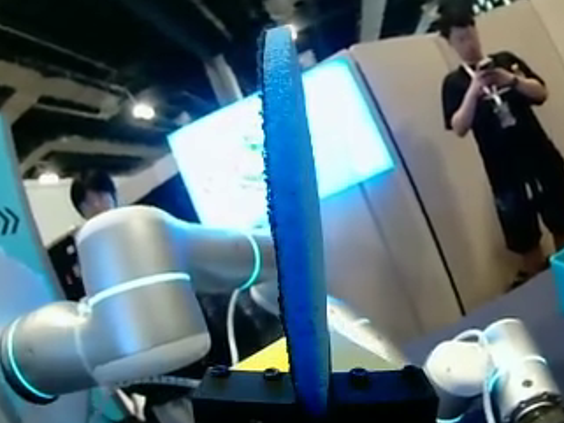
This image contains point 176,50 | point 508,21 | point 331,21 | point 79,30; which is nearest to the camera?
point 508,21

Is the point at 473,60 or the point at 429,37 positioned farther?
the point at 429,37

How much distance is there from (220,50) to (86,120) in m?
2.288

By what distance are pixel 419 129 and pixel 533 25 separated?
4.088ft

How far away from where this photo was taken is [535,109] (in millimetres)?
1879

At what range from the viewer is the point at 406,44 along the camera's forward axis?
6.369 ft

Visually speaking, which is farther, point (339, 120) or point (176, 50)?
point (176, 50)

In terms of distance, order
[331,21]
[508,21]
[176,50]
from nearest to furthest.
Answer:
1. [508,21]
2. [176,50]
3. [331,21]

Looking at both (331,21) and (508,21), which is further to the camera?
(331,21)

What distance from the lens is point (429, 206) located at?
1.910 metres

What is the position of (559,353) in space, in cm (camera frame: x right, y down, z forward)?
(52.8, 28.7, 52.9)

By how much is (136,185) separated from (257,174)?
116.1cm

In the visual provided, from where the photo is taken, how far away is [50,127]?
456.5 cm

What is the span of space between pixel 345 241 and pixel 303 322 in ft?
6.419

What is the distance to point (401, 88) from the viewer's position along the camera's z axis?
1.896m

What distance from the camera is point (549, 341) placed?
58.6cm

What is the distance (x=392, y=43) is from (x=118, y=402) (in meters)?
3.027

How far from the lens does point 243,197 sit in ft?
6.248

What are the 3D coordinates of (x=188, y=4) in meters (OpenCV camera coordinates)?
(-1.203, -2.523, 3.948)

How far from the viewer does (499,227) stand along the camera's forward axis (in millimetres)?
1923

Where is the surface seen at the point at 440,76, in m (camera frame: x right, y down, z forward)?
(0.913, -0.791, 1.915)

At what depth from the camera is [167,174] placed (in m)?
2.484

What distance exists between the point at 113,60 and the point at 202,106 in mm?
1729
